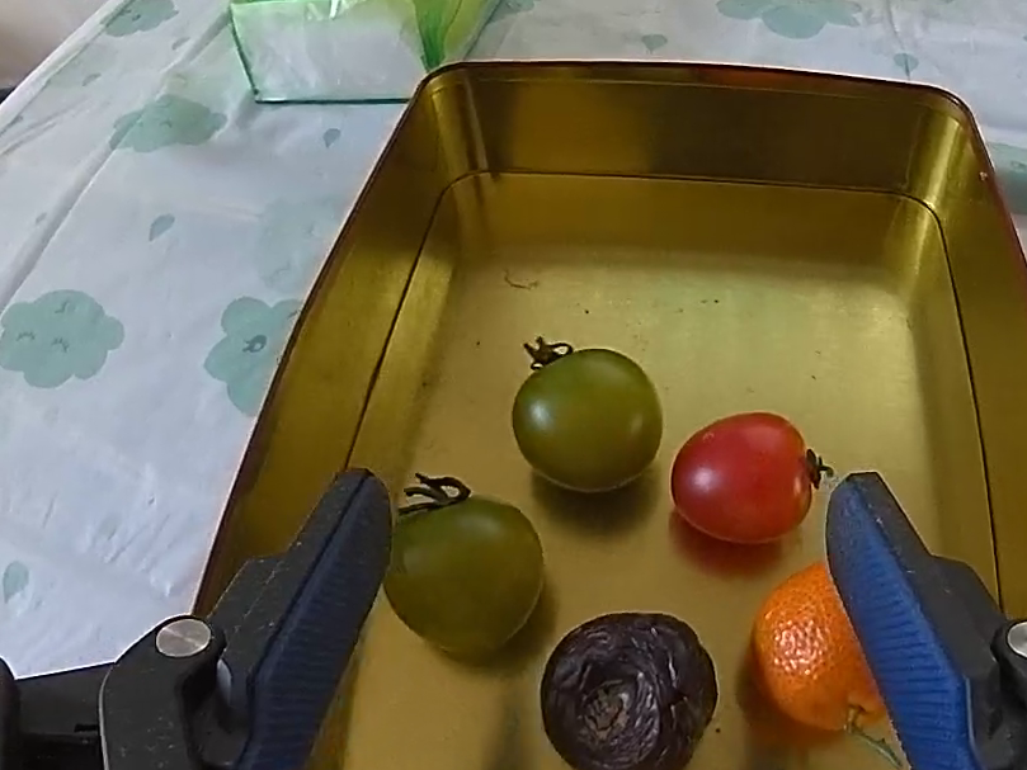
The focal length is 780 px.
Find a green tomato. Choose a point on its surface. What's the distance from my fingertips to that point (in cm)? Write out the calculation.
Where the fingertips would meet: pixel (604, 479), depth ≈ 13.1 cm
Green tomato: pixel (584, 415), depth ≈ 17.9 cm
Ahead = object depth - fingertip depth = 17.9 - 13.1 = 4.8 cm
Right of the fingertips ≈ -0.5 cm
Down from the fingertips ≈ -0.2 cm
Straight-line distance = sqrt(ahead^2 + right^2 + down^2) = sqrt(4.8^2 + (-0.5)^2 + (-0.2)^2) = 4.8 cm
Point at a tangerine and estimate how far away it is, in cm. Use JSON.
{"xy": [816, 679], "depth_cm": 13.3}
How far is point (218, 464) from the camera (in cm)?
20.8
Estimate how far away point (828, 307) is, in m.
0.235
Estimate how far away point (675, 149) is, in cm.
26.3
